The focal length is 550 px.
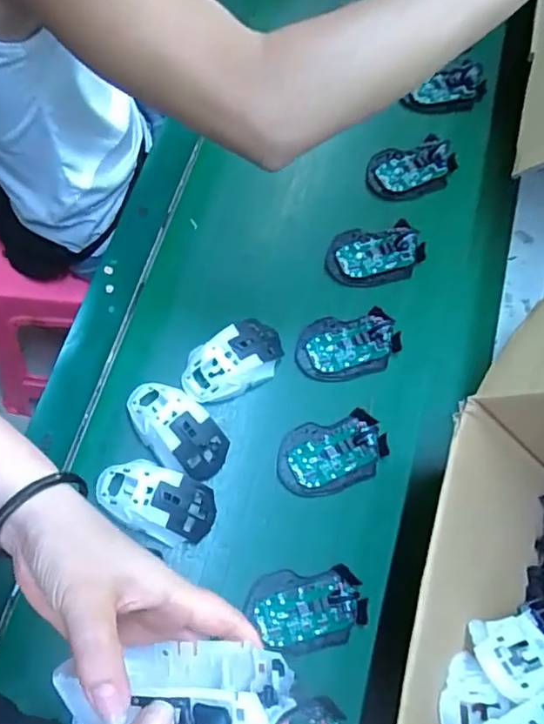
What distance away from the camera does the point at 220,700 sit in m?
0.214

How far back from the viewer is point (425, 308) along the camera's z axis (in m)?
0.689

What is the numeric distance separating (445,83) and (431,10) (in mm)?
424

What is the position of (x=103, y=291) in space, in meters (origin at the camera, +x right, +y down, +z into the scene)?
(-0.195, -0.077, 0.602)

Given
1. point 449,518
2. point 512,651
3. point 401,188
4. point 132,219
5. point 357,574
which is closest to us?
point 512,651

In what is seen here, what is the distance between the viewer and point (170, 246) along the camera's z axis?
65.8 centimetres

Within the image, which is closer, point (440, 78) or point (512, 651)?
point (512, 651)

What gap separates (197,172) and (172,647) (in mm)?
567

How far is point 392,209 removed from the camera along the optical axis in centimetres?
74.0

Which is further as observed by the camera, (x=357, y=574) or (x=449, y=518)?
(x=449, y=518)

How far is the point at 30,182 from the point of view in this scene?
704 millimetres

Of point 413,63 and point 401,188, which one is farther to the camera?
point 401,188

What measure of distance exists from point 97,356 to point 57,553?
36.1 cm

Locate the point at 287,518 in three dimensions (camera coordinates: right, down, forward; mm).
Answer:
(10, 159, 546)

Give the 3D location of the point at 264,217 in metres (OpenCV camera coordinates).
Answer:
(-0.019, -0.169, 0.692)

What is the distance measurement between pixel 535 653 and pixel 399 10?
1.592 ft

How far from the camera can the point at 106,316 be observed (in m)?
0.591

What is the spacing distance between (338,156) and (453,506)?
1.463 ft

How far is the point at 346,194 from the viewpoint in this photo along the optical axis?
28.90 inches

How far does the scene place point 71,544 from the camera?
242 mm

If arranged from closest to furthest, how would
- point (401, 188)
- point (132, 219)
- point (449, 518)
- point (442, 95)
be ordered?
point (449, 518) < point (132, 219) < point (401, 188) < point (442, 95)

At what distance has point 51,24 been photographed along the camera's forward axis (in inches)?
18.29

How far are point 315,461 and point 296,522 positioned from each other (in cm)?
6.5
